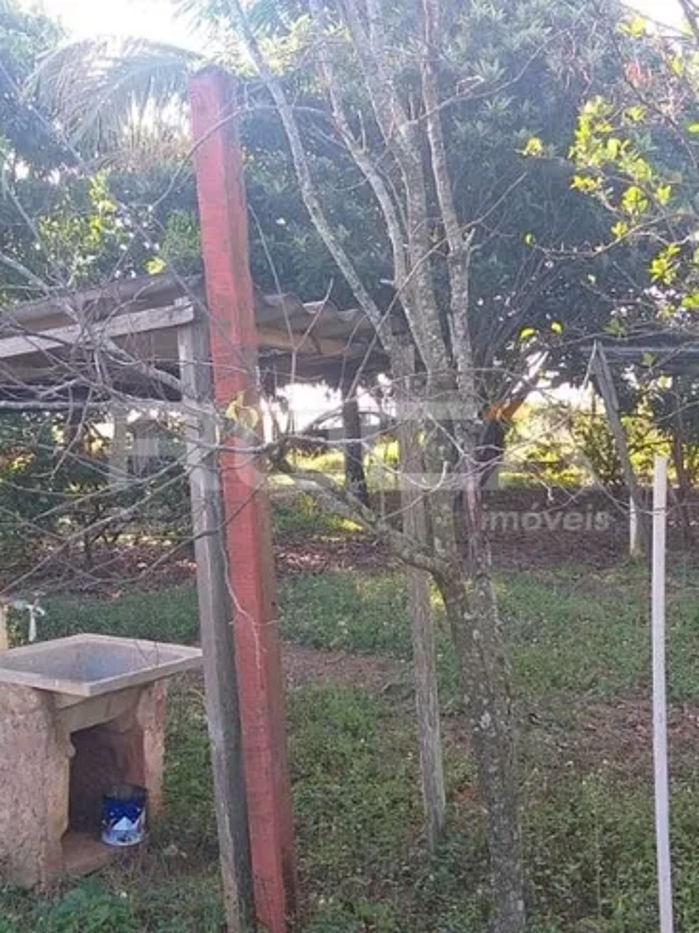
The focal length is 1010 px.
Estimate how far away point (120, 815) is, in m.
3.906
